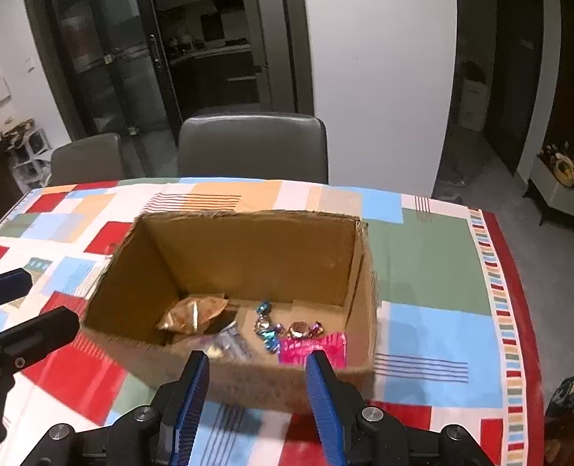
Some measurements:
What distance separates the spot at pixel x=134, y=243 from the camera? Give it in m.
~0.280 m

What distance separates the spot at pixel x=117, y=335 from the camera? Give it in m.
~0.241 m

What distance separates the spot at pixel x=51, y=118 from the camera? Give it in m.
~1.414 m

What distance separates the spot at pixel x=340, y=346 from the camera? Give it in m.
~0.291 m

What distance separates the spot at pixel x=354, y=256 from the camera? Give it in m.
~0.284 m

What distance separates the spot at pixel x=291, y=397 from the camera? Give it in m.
~0.213 m

